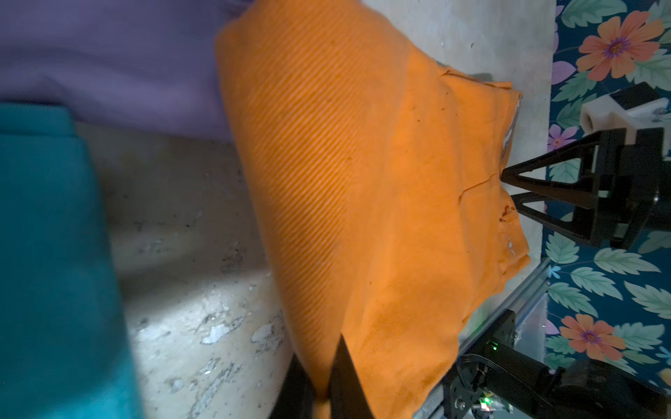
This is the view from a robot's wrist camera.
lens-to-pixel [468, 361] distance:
29.8 cm.
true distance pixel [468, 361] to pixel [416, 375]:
14.9 cm.
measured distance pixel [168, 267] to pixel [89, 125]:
6.8 cm.
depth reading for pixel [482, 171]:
25.4 cm.
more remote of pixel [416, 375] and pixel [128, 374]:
Pixel [416, 375].
